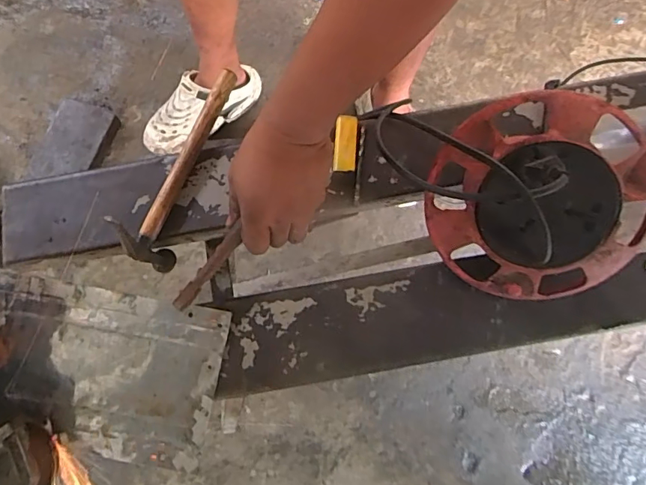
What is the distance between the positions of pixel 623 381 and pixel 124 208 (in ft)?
3.52

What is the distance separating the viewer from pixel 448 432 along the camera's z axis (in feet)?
3.41

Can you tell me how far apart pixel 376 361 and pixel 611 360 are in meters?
0.81

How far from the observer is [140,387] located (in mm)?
485

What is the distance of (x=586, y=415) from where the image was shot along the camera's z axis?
3.594 ft

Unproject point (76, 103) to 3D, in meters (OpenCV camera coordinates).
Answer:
(-0.565, -0.318, 0.996)

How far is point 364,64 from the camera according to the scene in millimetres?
356

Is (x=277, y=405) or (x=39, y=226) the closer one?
(x=39, y=226)

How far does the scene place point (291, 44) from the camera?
3.671 ft

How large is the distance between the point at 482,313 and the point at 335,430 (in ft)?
1.88

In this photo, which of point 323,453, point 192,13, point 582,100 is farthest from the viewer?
point 323,453

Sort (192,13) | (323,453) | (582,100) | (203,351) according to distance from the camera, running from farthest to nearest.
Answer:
(323,453), (192,13), (203,351), (582,100)

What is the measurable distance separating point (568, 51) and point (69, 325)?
1196 mm

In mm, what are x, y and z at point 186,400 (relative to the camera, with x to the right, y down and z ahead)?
(-143, 161, 490)

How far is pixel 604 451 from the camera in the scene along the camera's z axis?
1.10m

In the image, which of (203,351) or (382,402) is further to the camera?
(382,402)

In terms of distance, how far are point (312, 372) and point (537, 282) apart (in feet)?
0.80

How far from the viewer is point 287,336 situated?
1.668 ft

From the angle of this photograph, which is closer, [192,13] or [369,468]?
[192,13]

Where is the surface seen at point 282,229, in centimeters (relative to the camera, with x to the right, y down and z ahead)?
(-4.3, -1.4, 47.3)

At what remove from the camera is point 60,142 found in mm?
972

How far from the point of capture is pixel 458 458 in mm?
1035

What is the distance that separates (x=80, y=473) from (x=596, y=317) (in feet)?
1.80
